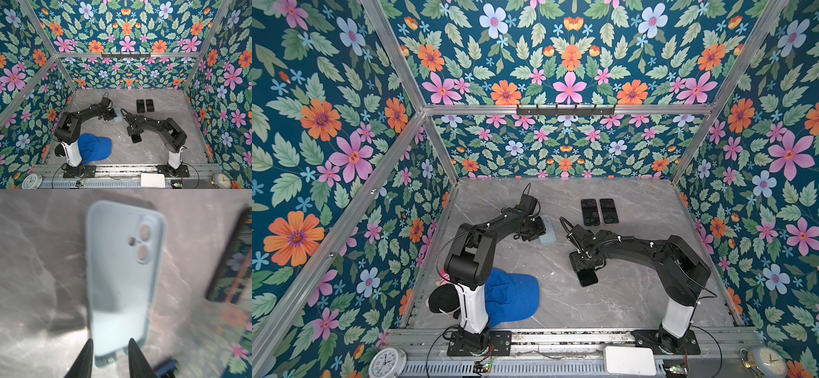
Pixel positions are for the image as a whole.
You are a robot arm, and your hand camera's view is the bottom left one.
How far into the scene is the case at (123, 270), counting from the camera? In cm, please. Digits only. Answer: 10.4
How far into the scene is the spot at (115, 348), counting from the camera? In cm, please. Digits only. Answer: 12.8
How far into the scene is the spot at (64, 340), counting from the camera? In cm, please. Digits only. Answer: 8.9
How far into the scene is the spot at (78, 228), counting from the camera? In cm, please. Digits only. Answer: 7.3
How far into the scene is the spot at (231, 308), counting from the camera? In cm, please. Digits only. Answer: 32.7
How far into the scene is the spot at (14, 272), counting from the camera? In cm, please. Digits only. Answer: 5.9
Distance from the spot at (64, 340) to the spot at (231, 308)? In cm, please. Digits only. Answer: 41.4
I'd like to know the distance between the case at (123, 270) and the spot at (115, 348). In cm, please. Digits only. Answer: 9.0
